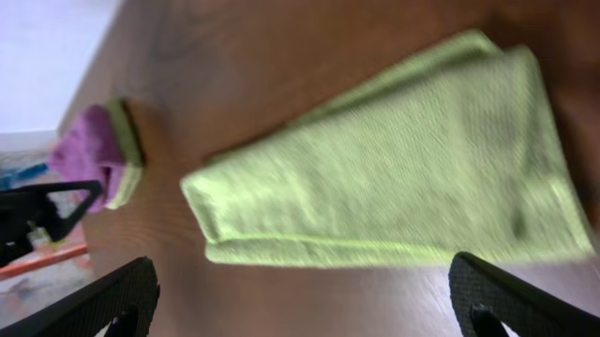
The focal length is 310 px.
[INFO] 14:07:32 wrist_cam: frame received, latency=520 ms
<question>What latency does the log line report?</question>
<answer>520 ms</answer>
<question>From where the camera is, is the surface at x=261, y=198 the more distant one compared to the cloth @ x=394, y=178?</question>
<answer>Yep.</answer>
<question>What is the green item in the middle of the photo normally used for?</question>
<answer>Wiping or drying things</answer>
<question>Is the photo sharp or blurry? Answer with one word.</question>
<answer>Blurry</answer>
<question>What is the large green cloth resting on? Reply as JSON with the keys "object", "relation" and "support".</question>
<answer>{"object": "green cloth", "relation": "on", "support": "brown tabletop"}</answer>
